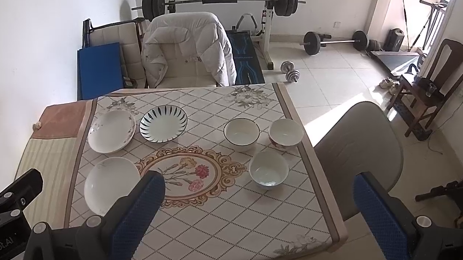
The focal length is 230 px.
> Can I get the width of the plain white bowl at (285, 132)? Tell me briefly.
It's about 11.8 cm across.
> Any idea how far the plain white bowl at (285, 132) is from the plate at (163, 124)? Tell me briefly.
roughly 42.4 cm
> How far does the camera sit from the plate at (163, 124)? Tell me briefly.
Around 74.6 cm.
